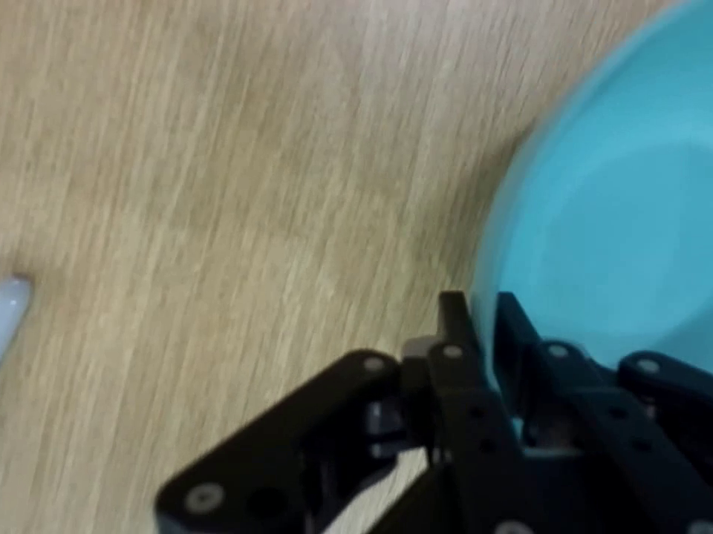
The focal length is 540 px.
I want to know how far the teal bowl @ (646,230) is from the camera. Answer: 19.2 cm
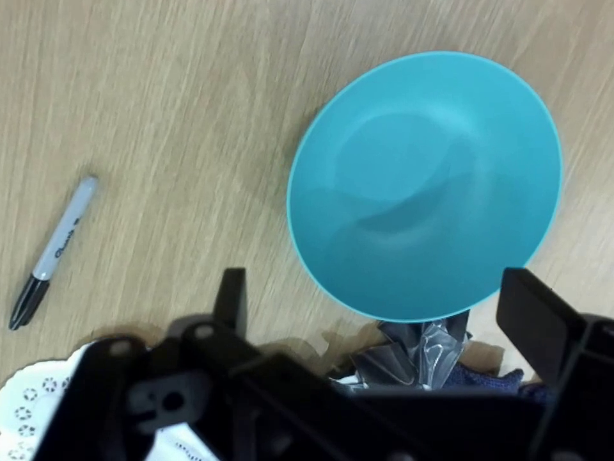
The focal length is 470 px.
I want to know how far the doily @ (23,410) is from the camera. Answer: 35.3 cm
